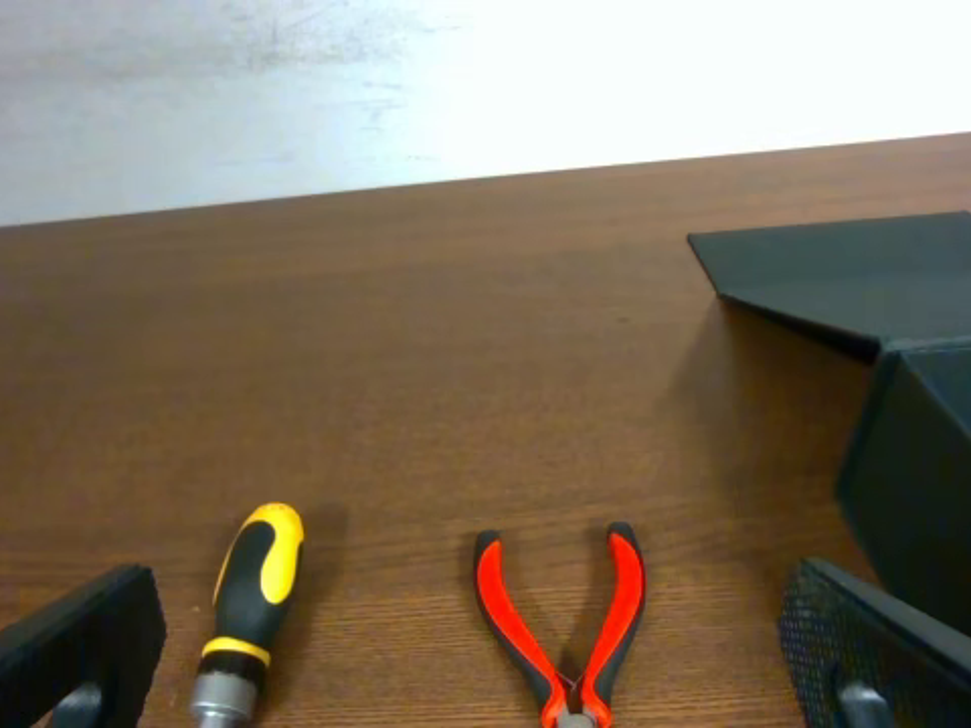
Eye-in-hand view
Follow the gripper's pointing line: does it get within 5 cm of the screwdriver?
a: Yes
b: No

b

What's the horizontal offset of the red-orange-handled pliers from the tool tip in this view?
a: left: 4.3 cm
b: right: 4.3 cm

b

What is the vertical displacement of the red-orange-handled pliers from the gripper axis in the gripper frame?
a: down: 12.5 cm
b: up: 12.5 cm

a

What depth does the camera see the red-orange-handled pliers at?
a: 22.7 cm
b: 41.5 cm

a

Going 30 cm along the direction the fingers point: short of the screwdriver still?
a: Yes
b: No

b

